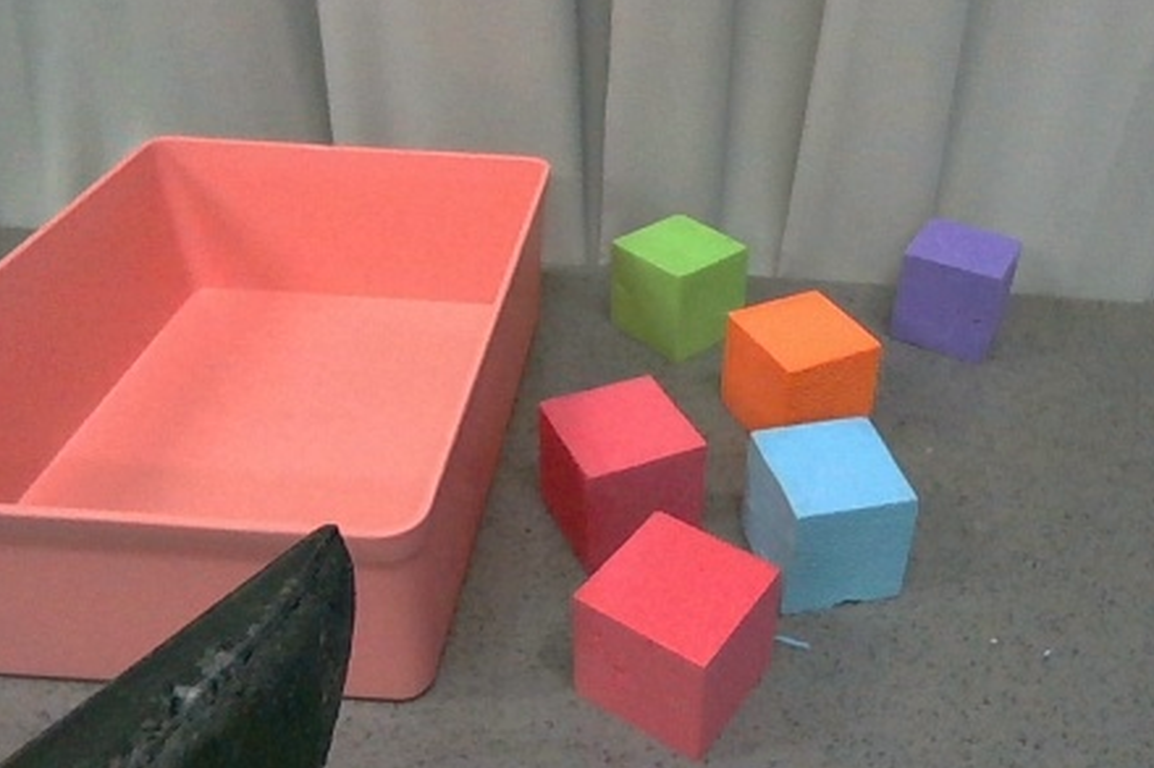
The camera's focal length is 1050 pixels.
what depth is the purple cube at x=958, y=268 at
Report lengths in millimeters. 631 mm
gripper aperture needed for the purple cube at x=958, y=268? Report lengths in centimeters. 6 cm
